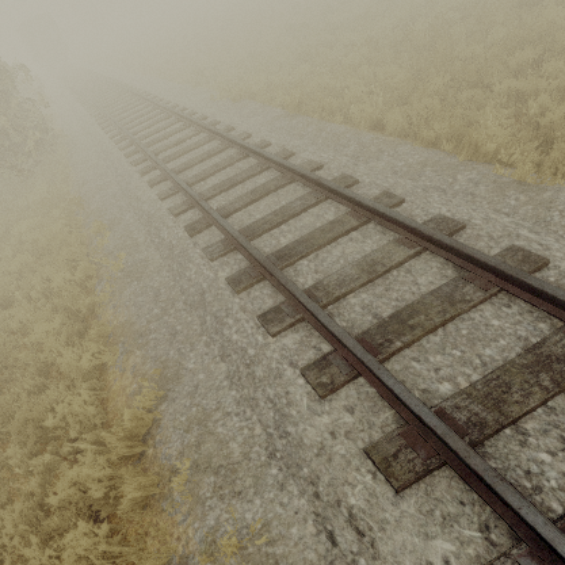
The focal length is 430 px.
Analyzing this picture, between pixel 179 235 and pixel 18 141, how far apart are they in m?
10.4

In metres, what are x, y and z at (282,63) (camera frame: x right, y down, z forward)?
(-0.10, -8.03, 16.63)

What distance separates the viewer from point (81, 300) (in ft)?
23.5

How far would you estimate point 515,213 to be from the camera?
5331mm

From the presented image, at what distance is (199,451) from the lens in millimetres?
3829

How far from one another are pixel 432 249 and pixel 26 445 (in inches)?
210

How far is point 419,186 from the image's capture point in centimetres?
628

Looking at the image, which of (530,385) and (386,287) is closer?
(530,385)

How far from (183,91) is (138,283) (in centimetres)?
1261

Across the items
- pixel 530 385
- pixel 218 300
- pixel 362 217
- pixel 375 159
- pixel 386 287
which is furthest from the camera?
pixel 375 159

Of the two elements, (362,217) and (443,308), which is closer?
(443,308)

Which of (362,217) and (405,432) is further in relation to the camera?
(362,217)

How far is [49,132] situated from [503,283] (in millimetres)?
16537

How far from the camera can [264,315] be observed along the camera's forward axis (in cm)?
478

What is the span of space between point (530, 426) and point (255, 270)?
131 inches

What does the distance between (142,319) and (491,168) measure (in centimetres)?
515

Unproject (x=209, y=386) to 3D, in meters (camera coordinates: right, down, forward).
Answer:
(-0.78, 1.10, 4.43)

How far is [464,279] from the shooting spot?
440 cm

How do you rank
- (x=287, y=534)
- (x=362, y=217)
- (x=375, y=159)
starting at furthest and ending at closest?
(x=375, y=159) > (x=362, y=217) > (x=287, y=534)

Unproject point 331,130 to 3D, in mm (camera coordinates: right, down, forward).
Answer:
(916, -2993, 9019)

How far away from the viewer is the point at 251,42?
68.3 feet

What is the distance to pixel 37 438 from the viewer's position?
16.6ft
